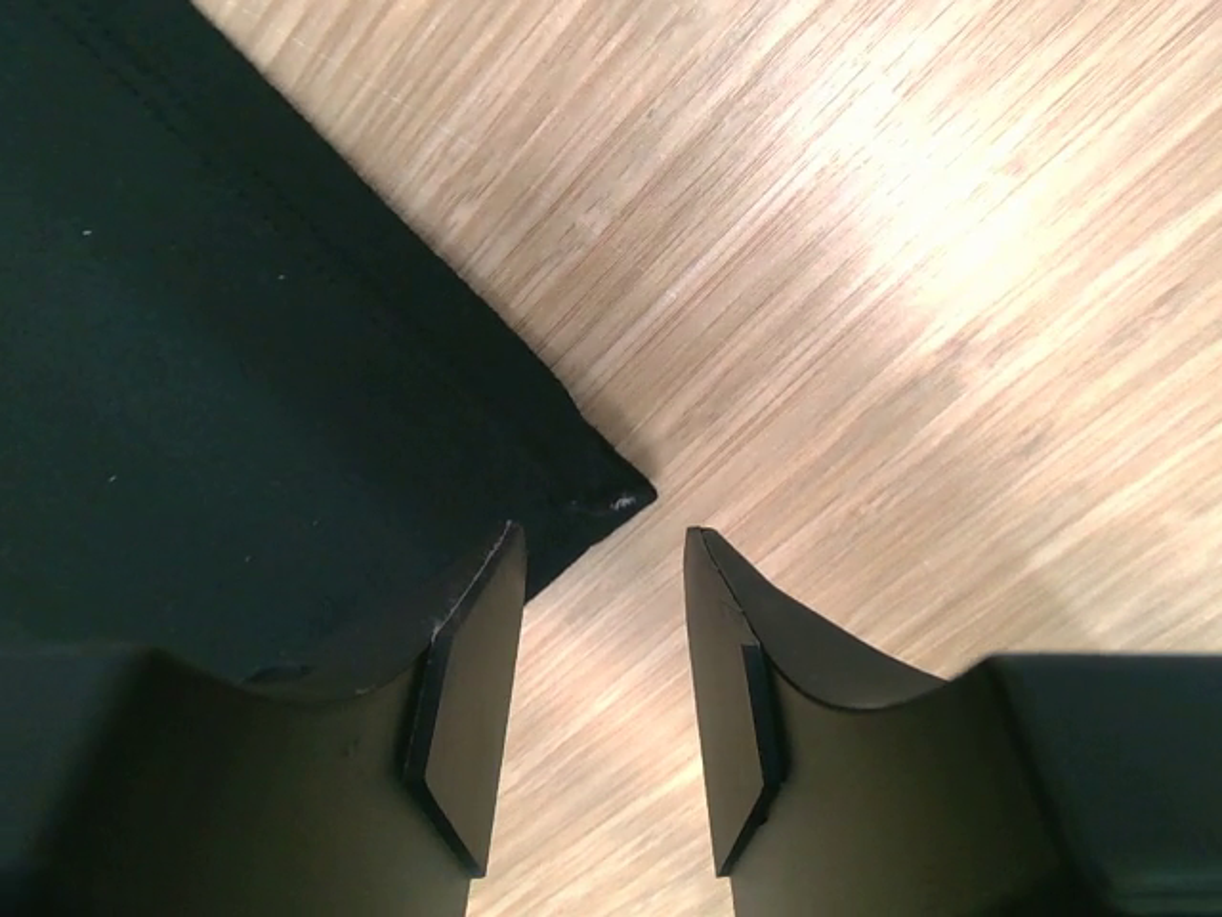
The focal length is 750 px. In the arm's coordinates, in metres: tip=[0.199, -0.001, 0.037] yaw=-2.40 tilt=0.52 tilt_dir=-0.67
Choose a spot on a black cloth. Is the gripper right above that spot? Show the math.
Black cloth: at (270, 419)
Spot straight below the gripper: (612, 492)
Offset right in the picture: about -0.081 m
Offset up in the picture: about 0.016 m
Picture right, in the arm's axes = (cos(yaw), sin(yaw)) = (cos(-2.40), sin(-2.40)) = (-0.737, -0.675)
Picture up, in the arm's axes = (-sin(yaw), cos(yaw)) = (0.675, -0.737)
Move = offset right * picture right + offset up * picture up = -0.081 * (-0.737, -0.675) + 0.016 * (0.675, -0.737) = (0.070, 0.043) m
Goal = tip + move = (0.199, -0.001) + (0.070, 0.043) = (0.269, 0.042) m
Distance to move = sqrt(0.070^2 + 0.043^2) = 0.082 m
Lined up (within 0.02 m)? 0.082 >= 0.02, so no
